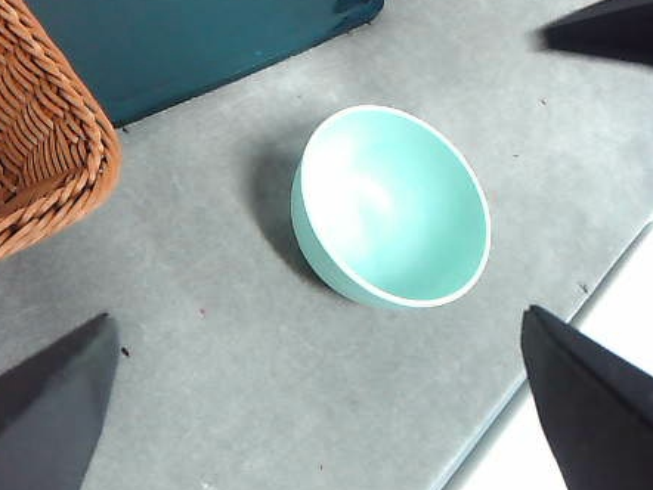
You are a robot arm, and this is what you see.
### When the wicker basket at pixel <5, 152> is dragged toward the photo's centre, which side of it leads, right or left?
Right.

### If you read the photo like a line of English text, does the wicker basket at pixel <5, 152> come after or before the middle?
Before.

